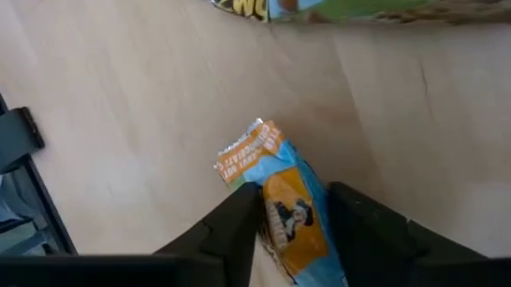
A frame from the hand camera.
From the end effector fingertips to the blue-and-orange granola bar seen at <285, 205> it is 2.1 centimetres.
